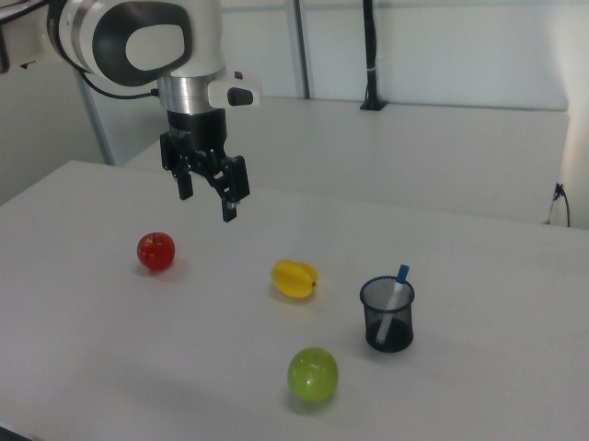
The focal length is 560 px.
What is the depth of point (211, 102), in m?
0.690
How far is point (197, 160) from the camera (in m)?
0.754
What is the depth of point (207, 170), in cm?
75.6
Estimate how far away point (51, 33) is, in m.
0.625
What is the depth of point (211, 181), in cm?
76.0
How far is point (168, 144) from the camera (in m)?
0.797
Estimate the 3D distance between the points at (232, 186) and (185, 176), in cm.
11.9
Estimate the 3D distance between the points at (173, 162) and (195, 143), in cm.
11.8
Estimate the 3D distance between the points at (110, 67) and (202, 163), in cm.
20.1
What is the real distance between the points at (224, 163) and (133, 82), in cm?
16.8
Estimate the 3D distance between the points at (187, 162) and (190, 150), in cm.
4.5
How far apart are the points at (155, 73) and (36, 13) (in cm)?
15.1
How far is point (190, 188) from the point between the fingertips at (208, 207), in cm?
4.6
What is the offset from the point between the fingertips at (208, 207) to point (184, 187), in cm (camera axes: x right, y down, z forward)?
-3.7, -2.9, 0.9
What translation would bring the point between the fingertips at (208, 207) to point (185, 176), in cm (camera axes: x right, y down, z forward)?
-3.5, -4.5, 0.3
